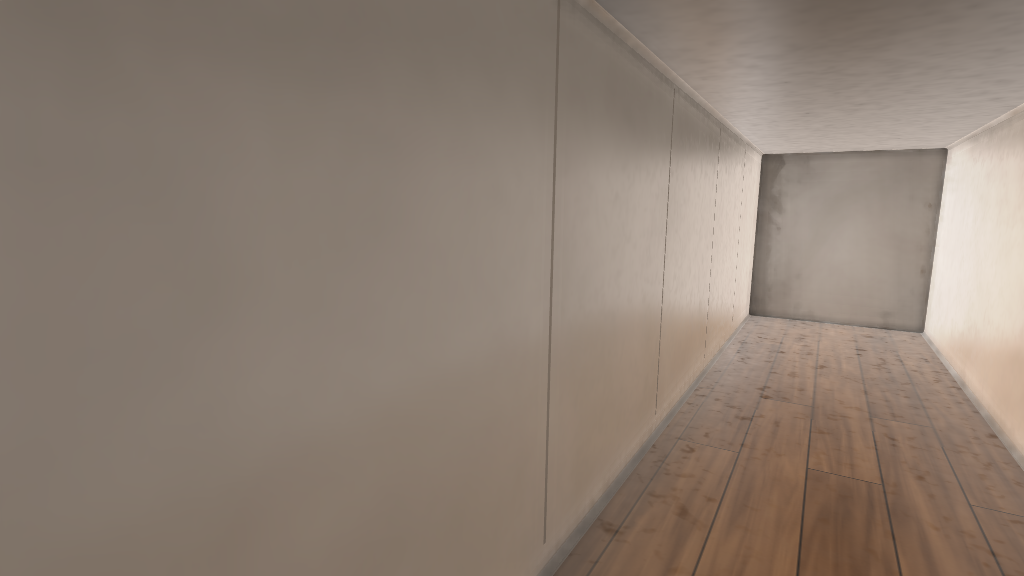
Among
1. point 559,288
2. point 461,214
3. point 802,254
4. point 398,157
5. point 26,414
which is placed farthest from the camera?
point 802,254

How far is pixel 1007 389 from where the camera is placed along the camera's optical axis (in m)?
1.385

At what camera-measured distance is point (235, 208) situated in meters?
0.349

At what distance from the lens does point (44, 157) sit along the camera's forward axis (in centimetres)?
26.2

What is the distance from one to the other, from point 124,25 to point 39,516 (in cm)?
25.9

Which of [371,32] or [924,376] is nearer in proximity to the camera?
[371,32]

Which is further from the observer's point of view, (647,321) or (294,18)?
(647,321)

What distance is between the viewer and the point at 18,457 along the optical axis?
0.865 feet

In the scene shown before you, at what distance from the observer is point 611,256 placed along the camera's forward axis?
3.182 ft

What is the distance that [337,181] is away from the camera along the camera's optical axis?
1.373ft

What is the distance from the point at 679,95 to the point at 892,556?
1012 millimetres

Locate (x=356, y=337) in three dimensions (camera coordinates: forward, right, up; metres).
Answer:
(0.450, -0.131, -0.042)

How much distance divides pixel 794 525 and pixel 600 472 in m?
0.356

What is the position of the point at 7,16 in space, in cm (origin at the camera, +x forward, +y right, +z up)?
(24.6, -23.2, 12.5)

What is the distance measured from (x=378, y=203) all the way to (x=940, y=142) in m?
2.672

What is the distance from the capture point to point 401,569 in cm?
52.9

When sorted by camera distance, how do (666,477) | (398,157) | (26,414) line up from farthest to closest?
(666,477), (398,157), (26,414)

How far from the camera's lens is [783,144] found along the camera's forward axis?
239.4 centimetres

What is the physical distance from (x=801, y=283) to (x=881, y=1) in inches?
90.01

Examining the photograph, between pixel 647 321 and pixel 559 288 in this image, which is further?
pixel 647 321

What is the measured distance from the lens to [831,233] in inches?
106.14

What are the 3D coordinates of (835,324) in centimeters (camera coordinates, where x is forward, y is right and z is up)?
(272.3, 164.5, -18.6)

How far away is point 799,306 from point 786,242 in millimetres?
342
